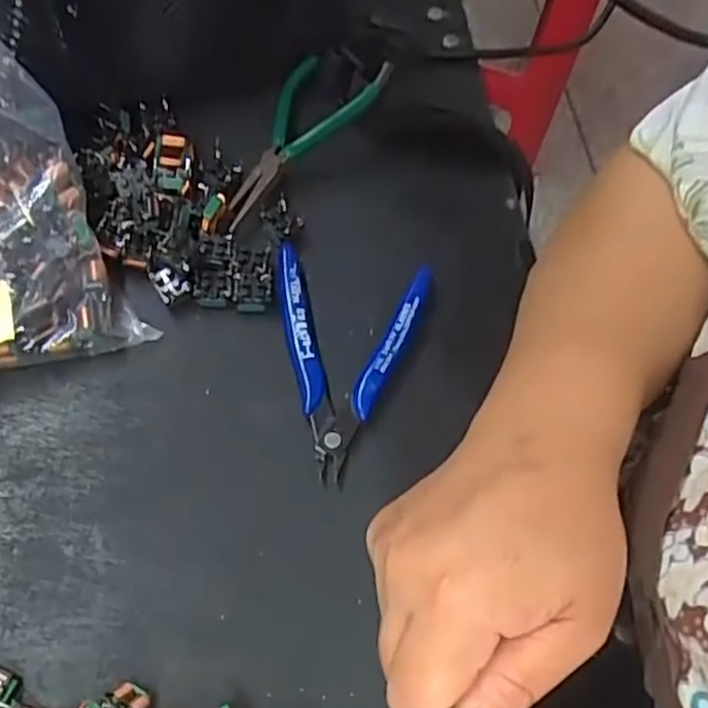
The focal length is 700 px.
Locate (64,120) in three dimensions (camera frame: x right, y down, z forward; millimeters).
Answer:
(-152, -117, 366)

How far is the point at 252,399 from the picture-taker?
0.34 meters

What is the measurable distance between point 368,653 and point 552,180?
1.23 metres

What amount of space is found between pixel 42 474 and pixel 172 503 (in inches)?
2.47

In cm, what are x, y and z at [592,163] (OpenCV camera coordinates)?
(42.4, -33.6, 147.3)

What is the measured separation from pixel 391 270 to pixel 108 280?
147 mm

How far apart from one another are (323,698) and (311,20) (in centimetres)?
35.4

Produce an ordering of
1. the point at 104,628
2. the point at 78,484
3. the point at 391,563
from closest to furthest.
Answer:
the point at 391,563 < the point at 104,628 < the point at 78,484

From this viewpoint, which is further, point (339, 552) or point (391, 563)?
point (339, 552)

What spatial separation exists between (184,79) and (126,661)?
12.14 inches

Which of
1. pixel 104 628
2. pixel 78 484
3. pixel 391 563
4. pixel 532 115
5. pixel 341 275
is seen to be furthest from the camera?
pixel 532 115

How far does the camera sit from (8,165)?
0.34 metres

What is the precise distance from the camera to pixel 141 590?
0.28 metres

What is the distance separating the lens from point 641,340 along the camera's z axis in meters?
0.30

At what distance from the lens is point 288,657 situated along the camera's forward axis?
0.28 metres

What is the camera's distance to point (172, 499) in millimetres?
306

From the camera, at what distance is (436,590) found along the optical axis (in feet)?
0.70

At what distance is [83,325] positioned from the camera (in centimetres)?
32.2

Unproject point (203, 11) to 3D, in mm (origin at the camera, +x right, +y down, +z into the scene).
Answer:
(-83, -174, 391)

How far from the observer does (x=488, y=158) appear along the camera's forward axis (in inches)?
16.84

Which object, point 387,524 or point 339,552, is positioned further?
point 339,552

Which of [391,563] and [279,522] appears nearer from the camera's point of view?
[391,563]

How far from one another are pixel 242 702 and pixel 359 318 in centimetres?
19.7
